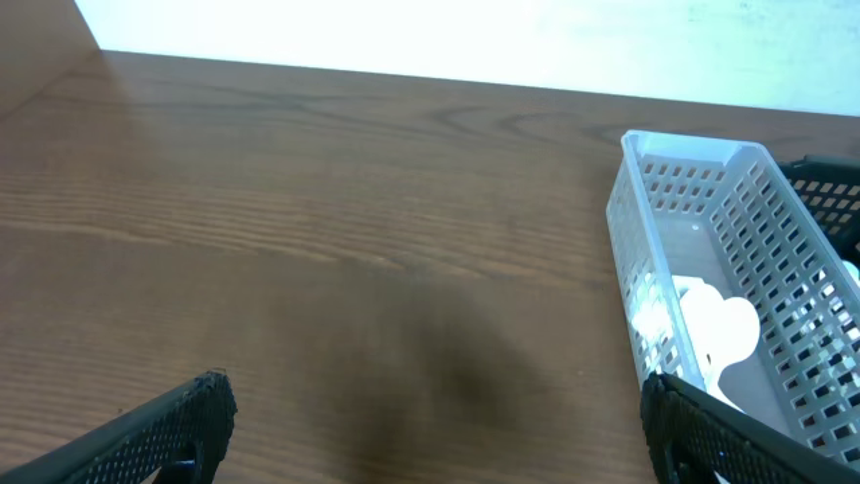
how far the black basket at (823, 176) from gripper fingers
Measure in mm.
446 millimetres.
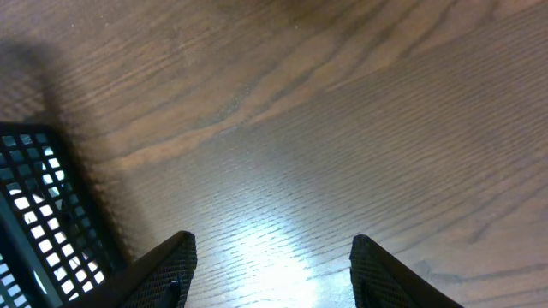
how far the black basket at (60, 243) from gripper fingers
Measure in mm.
216 millimetres.
